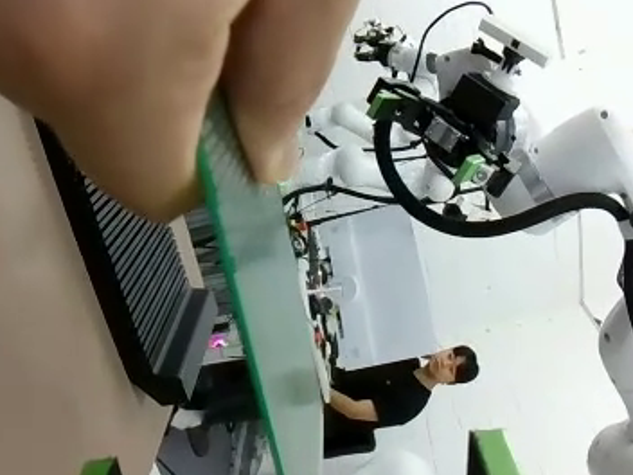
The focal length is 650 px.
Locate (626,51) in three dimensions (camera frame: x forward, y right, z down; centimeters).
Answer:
(389.3, 207.5, -123.9)

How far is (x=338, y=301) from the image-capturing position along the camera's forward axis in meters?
2.733

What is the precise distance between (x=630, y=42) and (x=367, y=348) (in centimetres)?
282.8

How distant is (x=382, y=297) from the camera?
8.798ft

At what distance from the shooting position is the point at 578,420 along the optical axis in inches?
155.07

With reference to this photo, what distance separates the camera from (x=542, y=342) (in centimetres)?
468.1

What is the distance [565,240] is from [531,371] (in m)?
1.010

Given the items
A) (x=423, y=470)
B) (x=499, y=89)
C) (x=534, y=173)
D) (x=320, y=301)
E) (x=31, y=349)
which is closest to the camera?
(x=31, y=349)

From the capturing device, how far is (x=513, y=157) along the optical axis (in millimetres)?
673

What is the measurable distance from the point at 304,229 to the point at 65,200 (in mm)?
2266

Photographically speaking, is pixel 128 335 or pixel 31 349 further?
pixel 128 335

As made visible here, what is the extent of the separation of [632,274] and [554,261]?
14.162 feet

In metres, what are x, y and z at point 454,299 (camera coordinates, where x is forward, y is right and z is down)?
(4.872, 1.049, 0.459)

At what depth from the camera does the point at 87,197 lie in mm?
494

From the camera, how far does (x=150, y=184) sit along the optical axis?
4.36 inches

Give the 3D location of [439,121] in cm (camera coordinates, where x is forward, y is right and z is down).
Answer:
(60.2, 11.7, -10.9)

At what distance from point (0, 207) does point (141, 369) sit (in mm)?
217

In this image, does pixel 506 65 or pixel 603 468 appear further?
pixel 603 468

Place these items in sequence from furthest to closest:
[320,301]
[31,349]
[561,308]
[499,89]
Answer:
[561,308] > [320,301] > [499,89] > [31,349]

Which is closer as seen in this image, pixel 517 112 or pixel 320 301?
pixel 517 112

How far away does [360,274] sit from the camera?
2.720 m

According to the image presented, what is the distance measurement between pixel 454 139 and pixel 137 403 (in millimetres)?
381

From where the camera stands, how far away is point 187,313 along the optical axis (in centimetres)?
67.2
